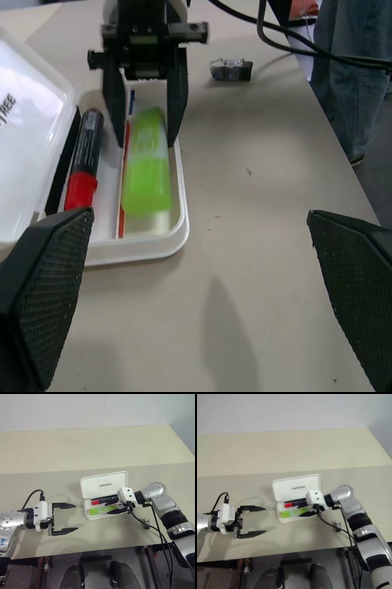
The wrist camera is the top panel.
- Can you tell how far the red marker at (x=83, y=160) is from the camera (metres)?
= 0.229
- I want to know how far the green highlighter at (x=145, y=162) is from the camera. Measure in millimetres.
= 214
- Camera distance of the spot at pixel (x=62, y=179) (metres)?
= 0.230
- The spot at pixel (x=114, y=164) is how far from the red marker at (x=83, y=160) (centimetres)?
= 3.1
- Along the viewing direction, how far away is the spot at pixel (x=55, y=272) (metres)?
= 0.071
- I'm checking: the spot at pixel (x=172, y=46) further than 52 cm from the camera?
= No.
